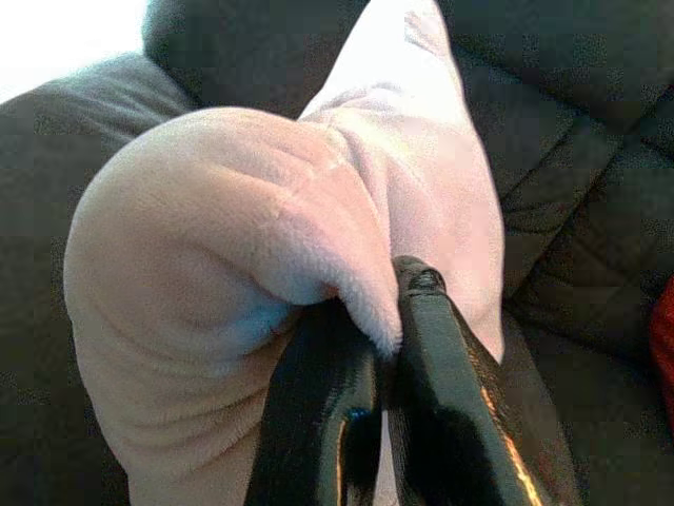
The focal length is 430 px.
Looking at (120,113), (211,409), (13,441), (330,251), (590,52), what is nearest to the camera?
(330,251)

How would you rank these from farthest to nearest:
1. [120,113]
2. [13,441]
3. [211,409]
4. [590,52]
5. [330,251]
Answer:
[590,52], [120,113], [13,441], [211,409], [330,251]

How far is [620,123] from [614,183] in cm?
9.1

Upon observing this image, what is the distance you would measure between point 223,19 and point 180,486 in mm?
530

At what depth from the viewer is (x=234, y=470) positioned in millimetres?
100

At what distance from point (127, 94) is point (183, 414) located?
1.599ft

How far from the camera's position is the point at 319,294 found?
0.064 m

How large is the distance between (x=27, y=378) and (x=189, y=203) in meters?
0.251

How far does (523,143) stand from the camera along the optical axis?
61.1 cm

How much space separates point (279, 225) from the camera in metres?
0.061

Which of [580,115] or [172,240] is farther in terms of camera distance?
[580,115]

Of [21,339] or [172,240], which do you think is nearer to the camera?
[172,240]

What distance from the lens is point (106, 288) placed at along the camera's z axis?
0.080 meters

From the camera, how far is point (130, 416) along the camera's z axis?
0.343ft

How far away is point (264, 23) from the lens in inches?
20.07

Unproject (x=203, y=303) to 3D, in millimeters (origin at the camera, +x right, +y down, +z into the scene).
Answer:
(-24, 10, 73)

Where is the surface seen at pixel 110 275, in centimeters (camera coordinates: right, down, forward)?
(-4.3, 0.5, 7.7)

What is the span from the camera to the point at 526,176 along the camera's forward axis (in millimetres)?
634

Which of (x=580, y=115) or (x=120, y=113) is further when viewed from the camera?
(x=580, y=115)

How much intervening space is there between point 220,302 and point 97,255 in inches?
1.00

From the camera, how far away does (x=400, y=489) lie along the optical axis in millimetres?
67

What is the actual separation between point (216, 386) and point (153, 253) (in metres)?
0.037

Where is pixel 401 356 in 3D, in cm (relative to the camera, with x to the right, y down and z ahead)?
(0.8, 1.6, 6.3)
